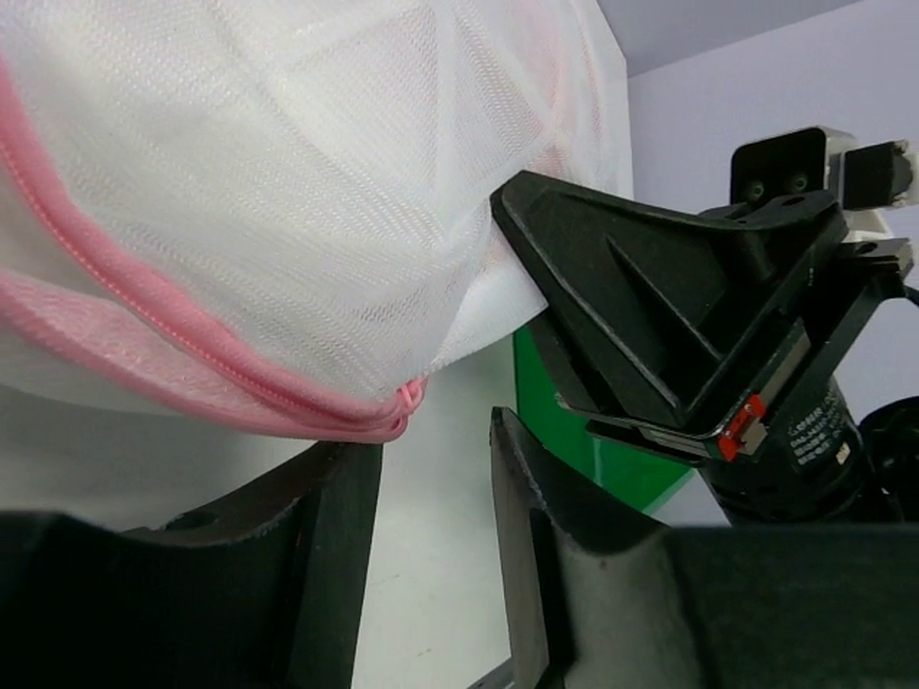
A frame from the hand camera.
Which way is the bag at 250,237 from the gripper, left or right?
To line up with the bag at 250,237, the gripper must shift left.

